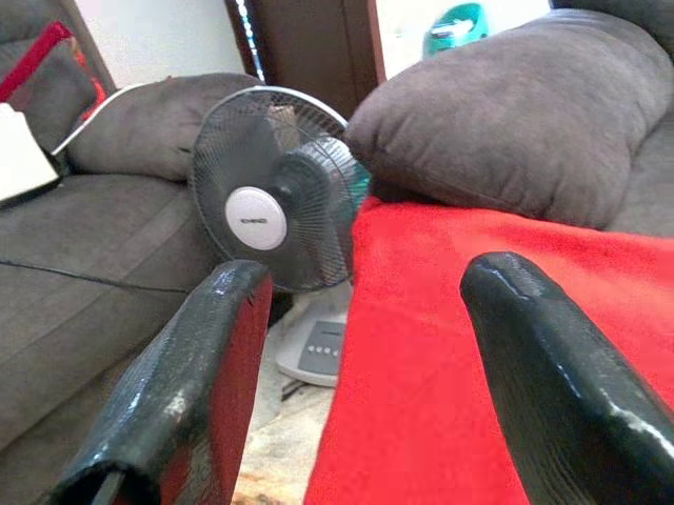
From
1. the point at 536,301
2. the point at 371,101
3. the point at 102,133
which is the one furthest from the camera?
the point at 102,133

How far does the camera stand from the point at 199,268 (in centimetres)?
79.5

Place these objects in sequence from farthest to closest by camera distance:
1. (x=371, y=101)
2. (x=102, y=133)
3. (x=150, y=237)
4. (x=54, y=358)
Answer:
(x=102, y=133) → (x=150, y=237) → (x=54, y=358) → (x=371, y=101)

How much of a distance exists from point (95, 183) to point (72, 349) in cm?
35.1

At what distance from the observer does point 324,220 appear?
65.6cm

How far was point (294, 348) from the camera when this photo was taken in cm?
91.9

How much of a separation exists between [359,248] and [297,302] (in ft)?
2.113

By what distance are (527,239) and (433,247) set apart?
0.278ft

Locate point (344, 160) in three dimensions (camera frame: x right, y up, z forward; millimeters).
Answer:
(6, 130, 629)

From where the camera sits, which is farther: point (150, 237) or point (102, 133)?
point (102, 133)

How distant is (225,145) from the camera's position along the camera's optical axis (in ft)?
2.168

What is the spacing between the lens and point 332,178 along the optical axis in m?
0.640

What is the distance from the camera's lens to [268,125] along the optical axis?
2.071 feet

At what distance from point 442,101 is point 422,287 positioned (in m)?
0.179

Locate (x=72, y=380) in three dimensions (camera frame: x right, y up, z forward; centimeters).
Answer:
(-41.6, -20.5, 65.7)

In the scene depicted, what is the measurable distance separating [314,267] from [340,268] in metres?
0.044

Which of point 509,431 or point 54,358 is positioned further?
point 54,358

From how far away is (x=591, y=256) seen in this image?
0.343 m

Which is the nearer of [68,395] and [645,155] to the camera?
[645,155]

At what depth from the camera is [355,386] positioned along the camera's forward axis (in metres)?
0.433

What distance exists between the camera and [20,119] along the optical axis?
2.878 ft

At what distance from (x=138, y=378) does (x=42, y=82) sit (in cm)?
121.9

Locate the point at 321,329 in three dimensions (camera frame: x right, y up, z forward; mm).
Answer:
(-41, -176, 924)
